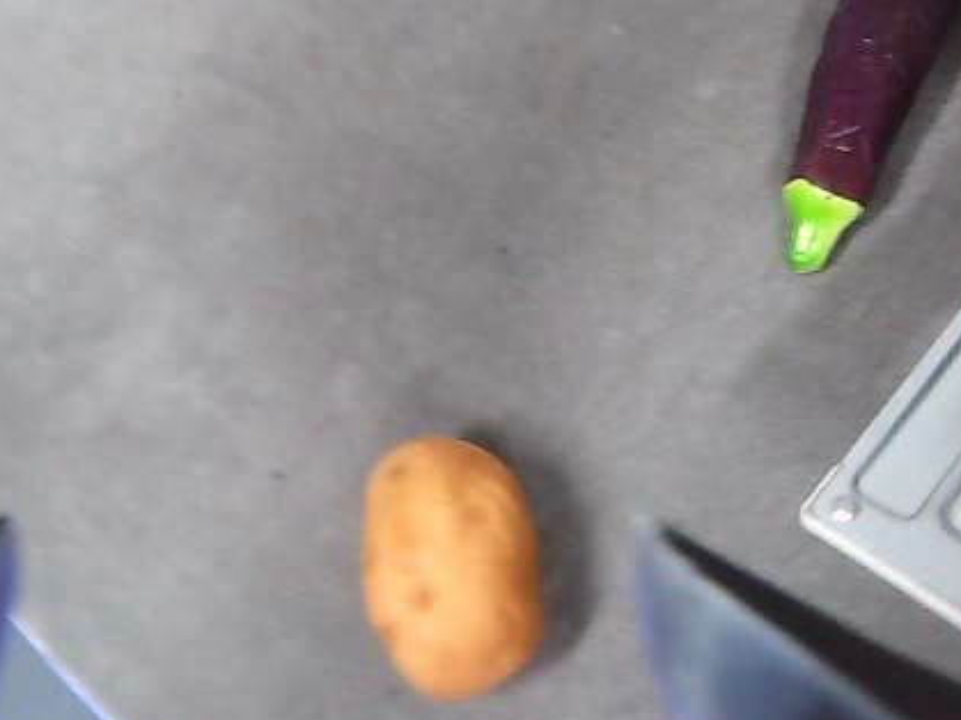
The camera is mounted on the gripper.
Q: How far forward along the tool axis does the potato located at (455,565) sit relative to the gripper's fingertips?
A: Approx. 7.0 in.
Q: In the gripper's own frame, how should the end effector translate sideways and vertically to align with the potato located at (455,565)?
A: Right by 1.5 in, then down by 4.7 in.
